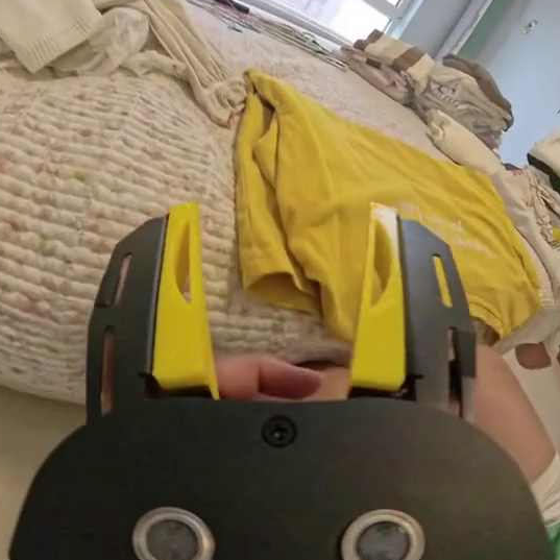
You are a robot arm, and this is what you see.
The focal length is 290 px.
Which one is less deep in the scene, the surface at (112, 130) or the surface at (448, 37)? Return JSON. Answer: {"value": "surface at (112, 130)"}
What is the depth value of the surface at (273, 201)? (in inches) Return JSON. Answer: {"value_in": 9.0}
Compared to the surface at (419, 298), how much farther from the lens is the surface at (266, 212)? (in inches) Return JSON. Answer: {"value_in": 5.5}
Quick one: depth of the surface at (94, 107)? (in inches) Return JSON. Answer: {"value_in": 6.8}
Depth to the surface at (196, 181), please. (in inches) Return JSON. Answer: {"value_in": 7.8}
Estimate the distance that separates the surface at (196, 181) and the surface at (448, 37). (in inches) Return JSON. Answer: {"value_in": 135.0}
